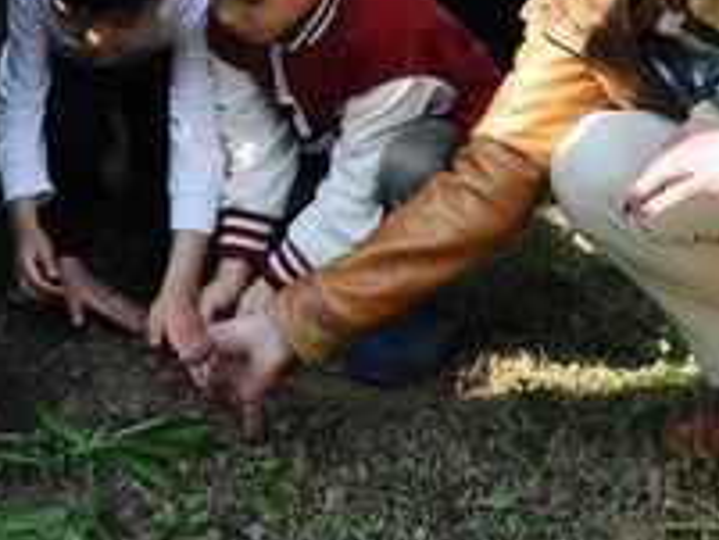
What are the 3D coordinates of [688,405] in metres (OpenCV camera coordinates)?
(0.59, 0.24, 3.72)

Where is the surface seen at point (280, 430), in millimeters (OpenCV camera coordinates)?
(-141, 285, 3598)

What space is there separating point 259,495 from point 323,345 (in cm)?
28

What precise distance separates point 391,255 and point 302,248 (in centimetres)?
39

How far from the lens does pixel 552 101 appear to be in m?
3.37

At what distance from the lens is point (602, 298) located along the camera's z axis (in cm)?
421

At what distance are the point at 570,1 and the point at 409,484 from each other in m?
0.85

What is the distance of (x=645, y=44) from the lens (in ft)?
10.8

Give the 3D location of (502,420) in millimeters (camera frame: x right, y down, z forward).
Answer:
(253, 268, 3668)

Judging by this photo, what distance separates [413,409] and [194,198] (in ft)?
1.94

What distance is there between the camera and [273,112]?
394 cm

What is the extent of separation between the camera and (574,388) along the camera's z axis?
3.81m

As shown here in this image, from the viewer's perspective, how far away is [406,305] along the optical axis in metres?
3.44

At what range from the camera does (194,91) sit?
12.9 ft

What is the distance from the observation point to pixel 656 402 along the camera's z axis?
3.73 meters

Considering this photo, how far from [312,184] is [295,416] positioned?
2.78 ft

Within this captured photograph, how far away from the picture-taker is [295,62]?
383 centimetres
